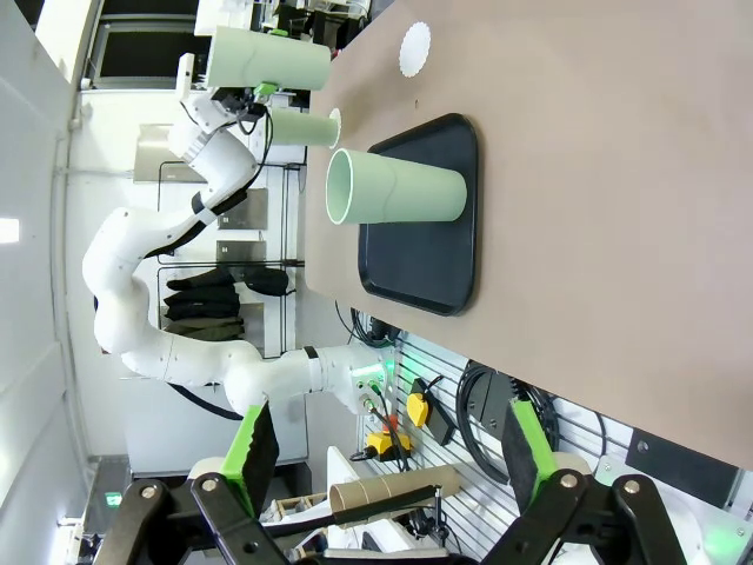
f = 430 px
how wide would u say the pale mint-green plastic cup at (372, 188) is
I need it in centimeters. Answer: Close to 7.3cm.
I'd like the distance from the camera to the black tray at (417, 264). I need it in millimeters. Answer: The black tray at (417, 264) sits about 633mm away.
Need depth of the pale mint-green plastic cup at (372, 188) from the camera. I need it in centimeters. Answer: It's roughly 44.9cm from the lens.
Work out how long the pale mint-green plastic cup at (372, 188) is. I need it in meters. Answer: 0.171m, roughly.
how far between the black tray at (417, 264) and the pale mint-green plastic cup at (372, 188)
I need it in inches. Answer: The distance is about 8.1in.
